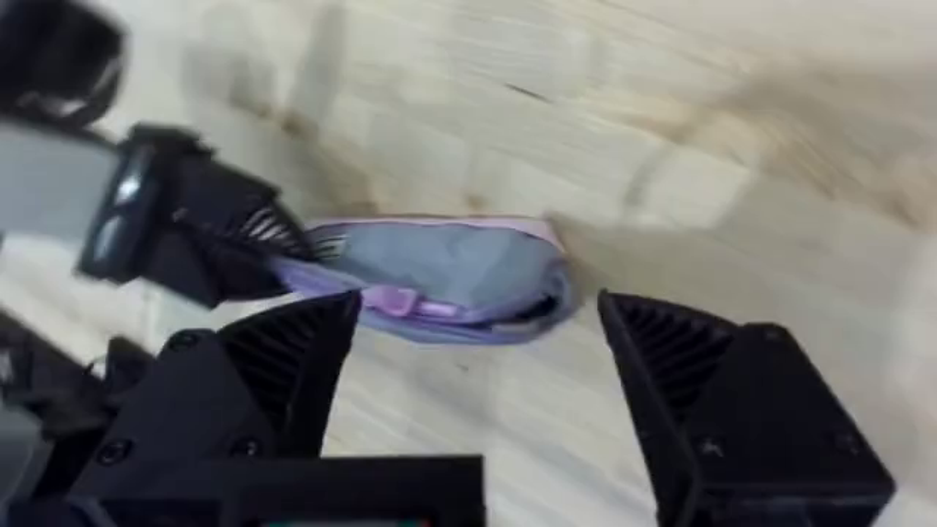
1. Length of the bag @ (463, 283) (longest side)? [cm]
Around 18.8 cm long.
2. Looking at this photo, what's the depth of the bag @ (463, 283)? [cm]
Depth: 31.8 cm.
